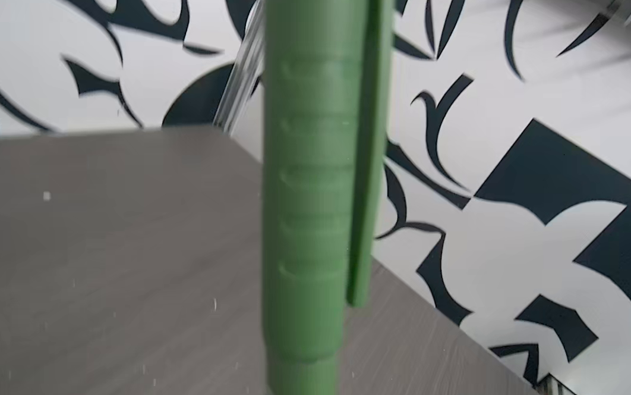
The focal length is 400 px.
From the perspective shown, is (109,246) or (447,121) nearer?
(109,246)

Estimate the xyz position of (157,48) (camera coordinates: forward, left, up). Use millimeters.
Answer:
(635, 252, 219)

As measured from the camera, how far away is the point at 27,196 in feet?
1.324

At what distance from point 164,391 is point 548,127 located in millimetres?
611

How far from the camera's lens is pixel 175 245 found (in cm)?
46.0

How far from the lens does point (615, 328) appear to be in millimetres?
620

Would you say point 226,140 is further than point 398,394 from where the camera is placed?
Yes

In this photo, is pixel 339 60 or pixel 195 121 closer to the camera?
pixel 339 60

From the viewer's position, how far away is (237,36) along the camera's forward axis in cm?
78.5

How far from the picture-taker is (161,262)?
42.7cm

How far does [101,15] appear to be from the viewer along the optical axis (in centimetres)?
53.1

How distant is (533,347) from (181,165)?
0.639 meters

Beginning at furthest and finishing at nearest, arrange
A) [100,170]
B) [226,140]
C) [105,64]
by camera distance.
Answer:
[226,140] → [105,64] → [100,170]

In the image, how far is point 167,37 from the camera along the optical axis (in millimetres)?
644

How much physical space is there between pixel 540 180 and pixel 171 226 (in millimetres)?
544

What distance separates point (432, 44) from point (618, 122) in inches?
10.99

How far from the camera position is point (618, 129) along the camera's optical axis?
58.8 cm

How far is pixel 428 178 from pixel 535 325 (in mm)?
284

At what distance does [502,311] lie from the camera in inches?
26.98

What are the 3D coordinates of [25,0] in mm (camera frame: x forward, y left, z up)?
(446, 329, 207)

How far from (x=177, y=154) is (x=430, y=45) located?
1.440ft

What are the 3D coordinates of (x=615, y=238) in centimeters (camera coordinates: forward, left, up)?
(60.5, -43.2, -5.9)

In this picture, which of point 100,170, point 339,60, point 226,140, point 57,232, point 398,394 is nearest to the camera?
point 339,60
